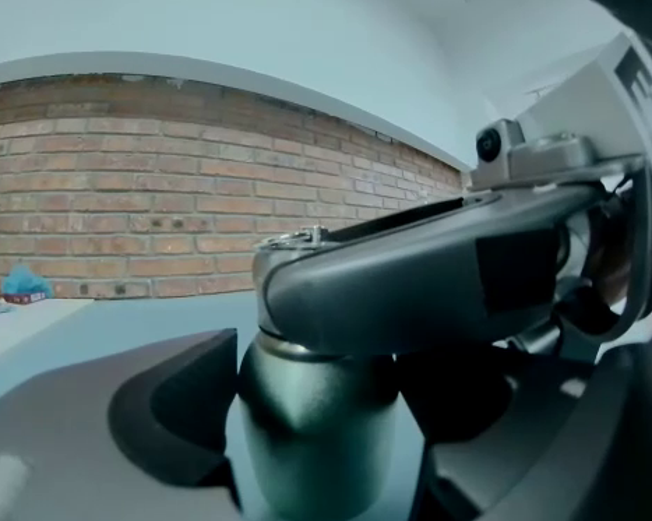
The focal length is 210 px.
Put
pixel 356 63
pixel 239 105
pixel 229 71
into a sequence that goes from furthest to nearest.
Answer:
1. pixel 356 63
2. pixel 239 105
3. pixel 229 71

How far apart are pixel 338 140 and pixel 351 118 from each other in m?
0.104

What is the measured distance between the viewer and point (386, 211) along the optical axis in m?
0.920

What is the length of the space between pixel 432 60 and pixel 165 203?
1.855 m

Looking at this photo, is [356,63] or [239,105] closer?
[239,105]

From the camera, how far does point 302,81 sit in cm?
51.6

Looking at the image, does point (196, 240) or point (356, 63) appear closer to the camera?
point (196, 240)

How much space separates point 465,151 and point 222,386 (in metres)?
1.715

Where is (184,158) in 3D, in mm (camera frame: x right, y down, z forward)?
(-398, -277, 475)

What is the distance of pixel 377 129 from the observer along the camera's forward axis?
797 millimetres

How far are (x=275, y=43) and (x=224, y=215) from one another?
23.17 inches

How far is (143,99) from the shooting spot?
14.72 inches

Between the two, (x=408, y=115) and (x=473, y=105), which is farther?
(x=473, y=105)

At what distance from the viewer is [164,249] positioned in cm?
47.1

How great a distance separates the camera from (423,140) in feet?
2.930

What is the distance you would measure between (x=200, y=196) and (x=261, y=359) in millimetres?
572

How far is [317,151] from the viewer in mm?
707

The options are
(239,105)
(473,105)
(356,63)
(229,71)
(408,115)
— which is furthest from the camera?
(473,105)

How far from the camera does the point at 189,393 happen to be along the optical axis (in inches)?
2.70

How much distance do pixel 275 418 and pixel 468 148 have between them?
1.801 meters

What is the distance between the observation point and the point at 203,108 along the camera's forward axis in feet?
1.562

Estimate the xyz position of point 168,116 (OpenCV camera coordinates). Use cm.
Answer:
(-45.8, -40.1, 42.7)

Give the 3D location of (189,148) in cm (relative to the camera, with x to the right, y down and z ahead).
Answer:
(-39.1, -30.9, 47.6)
